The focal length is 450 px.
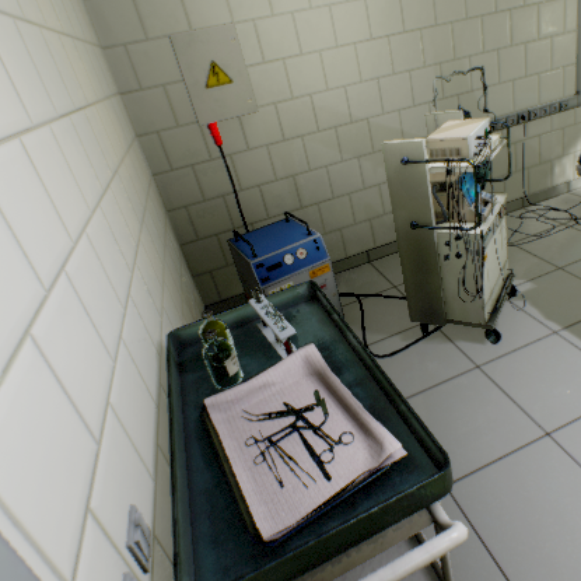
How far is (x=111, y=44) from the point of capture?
2.59 meters

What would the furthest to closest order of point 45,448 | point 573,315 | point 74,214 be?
point 573,315, point 74,214, point 45,448

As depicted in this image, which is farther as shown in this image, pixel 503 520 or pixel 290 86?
pixel 290 86

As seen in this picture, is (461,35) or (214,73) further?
(461,35)

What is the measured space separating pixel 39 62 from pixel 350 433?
4.17ft

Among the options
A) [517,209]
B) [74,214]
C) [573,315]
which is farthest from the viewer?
[517,209]

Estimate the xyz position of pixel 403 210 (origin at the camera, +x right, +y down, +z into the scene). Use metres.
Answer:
(0.58, -0.41, 2.19)

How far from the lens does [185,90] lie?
2.76m

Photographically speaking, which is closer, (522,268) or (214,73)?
(214,73)

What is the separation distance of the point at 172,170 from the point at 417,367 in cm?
195

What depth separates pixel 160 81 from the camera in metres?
2.72

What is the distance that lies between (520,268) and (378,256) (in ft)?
3.56

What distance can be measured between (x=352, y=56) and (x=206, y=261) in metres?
1.73

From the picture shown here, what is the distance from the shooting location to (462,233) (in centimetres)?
205

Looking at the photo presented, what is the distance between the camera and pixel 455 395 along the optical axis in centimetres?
216

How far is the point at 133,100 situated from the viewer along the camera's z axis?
2734 mm

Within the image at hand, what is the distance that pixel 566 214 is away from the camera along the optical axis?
3.38 meters

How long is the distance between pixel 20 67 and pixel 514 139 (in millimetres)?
3455

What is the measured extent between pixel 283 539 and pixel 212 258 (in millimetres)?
2535

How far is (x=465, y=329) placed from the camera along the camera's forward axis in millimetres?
2540

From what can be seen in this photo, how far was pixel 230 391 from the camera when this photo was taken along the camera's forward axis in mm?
1262

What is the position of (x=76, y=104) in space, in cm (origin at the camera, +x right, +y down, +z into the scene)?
(-69, -62, 153)

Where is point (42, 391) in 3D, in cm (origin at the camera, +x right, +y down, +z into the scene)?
(-35, 14, 73)
